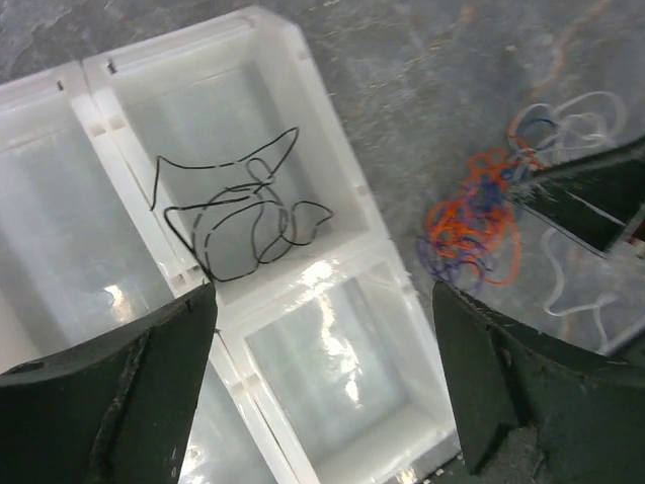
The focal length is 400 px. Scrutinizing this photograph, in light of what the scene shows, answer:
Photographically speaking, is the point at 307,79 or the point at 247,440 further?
the point at 247,440

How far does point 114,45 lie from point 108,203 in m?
0.110

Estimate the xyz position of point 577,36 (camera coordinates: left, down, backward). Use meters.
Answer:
(-0.261, -0.210, -0.397)

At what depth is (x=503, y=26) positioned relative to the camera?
37.1 centimetres

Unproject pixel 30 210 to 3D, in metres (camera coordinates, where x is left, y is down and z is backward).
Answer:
(0.191, -0.021, -0.261)

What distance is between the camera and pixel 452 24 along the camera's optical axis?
355 mm

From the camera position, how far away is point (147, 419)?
0.093 m

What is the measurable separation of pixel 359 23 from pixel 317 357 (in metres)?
0.278

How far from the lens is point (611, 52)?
1.350 feet

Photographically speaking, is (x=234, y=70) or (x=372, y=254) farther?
(x=234, y=70)

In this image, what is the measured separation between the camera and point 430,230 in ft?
1.151

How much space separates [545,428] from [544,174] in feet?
0.800

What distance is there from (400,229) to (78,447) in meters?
0.299

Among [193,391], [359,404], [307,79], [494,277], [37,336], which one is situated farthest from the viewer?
[494,277]

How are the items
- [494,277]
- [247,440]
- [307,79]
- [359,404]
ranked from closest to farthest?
[307,79]
[247,440]
[359,404]
[494,277]

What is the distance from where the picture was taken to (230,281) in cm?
28.4

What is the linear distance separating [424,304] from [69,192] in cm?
28.8

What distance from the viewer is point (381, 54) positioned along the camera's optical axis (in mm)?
335

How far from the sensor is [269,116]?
1.000 ft

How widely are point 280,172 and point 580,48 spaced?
0.343 m

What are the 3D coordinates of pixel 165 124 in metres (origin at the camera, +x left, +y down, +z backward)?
(0.111, -0.084, -0.283)

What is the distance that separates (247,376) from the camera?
229 millimetres

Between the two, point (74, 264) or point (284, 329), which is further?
point (284, 329)
